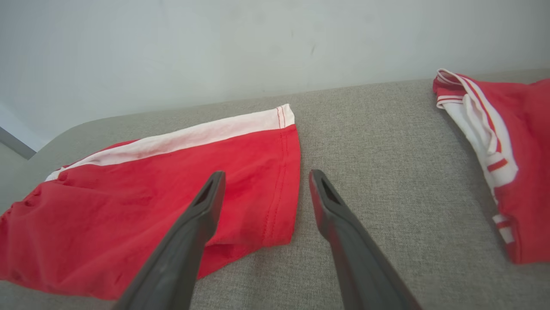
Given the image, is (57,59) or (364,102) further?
(57,59)

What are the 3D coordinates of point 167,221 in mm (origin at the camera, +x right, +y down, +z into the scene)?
(-76, 49, 150)

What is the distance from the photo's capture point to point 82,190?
179 mm

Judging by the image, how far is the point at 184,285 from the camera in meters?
0.064

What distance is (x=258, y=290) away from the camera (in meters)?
0.113

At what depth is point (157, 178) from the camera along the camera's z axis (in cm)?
19.2

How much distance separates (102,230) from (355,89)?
270 millimetres

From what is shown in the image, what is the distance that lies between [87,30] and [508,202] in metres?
0.613

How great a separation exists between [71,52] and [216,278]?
575 millimetres

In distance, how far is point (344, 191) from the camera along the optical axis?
0.144 meters

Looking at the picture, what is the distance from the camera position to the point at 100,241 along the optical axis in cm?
15.2

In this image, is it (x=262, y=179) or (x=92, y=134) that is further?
(x=92, y=134)

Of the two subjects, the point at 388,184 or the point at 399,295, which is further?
the point at 388,184

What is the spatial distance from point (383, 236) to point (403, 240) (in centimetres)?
1.0

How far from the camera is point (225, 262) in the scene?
12.6 centimetres

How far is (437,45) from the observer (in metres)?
0.312

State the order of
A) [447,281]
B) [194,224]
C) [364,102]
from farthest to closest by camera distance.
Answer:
[364,102], [447,281], [194,224]

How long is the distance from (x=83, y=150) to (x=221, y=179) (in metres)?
0.288

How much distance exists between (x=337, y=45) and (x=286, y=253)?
0.328 metres

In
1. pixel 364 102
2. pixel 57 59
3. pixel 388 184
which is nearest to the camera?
pixel 388 184

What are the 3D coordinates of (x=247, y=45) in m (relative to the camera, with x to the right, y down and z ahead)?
(-0.047, -0.184, 0.363)

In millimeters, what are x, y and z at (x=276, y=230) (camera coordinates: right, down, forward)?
(1, 48, 133)

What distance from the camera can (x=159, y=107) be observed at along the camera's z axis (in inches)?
19.60
